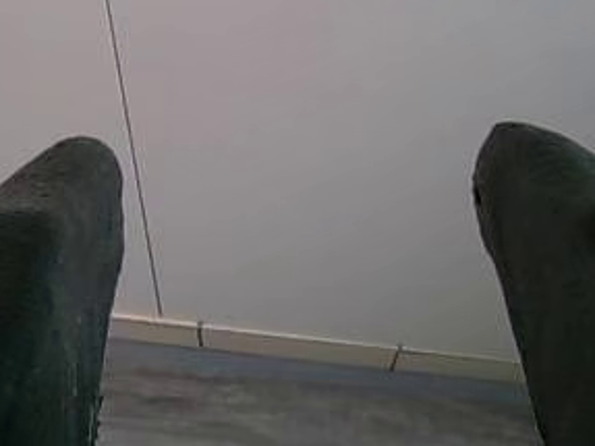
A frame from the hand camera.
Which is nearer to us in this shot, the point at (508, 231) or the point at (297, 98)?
The point at (508, 231).
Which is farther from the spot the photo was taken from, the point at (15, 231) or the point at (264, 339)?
The point at (264, 339).
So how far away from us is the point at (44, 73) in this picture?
57.0 centimeters.
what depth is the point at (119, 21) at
52.1 centimeters.
